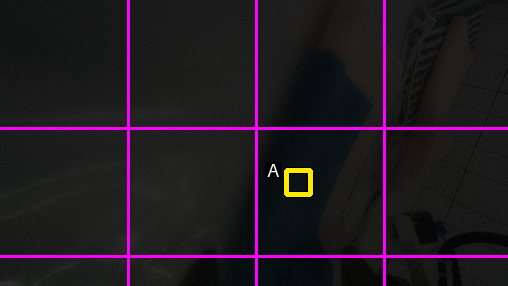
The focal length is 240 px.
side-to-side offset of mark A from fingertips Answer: Right: 3 centimeters
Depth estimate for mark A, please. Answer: 22 centimeters
